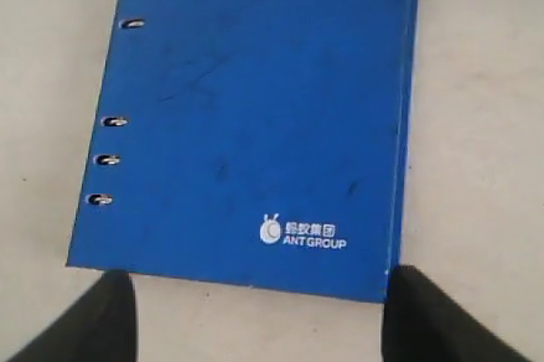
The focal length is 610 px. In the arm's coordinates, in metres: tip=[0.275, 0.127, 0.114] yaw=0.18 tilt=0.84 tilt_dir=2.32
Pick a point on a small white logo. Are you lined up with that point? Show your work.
Small white logo: pixel (304, 233)
Spot straight below the gripper: (426, 331)
Gap right in the picture ≈ -0.038 m
Gap up in the picture ≈ 0.035 m
Picture right, in the arm's axes = (cos(yaw), sin(yaw)) = (cos(0.18), sin(0.18)) = (0.984, 0.179)
Picture up, in the arm's axes = (-sin(yaw), cos(yaw)) = (-0.179, 0.984)
Move = gap right · picture right + gap up · picture up = -0.038 · (0.984, 0.179) + 0.035 · (-0.179, 0.984) = (-0.044, 0.028) m
Target = tip + move = (0.275, 0.127) + (-0.044, 0.028) = (0.231, 0.155) m
Distance to move = √((-0.044)² + 0.028²) = 0.052 m
Lined up (within 0.02 m)? 0.052 ≥ 0.02, so no
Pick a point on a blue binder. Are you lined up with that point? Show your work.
Blue binder: pixel (260, 87)
Spot straight below the gripper: (426, 331)
Gap right in the picture ≈ -0.058 m
Gap up in the picture ≈ 0.100 m
Picture right, in the arm's axes = (cos(yaw), sin(yaw)) = (cos(0.18), sin(0.18)) = (0.984, 0.179)
Picture up, in the arm's axes = (-sin(yaw), cos(yaw)) = (-0.179, 0.984)
Move = gap right · picture right + gap up · picture up = -0.058 · (0.984, 0.179) + 0.100 · (-0.179, 0.984) = (-0.075, 0.088) m
Target = tip + move = (0.275, 0.127) + (-0.075, 0.088) = (0.200, 0.215) m
Distance to move = √((-0.075)² + 0.088²) = 0.116 m
Lined up (within 0.02 m)? 0.116 ≥ 0.02, so no
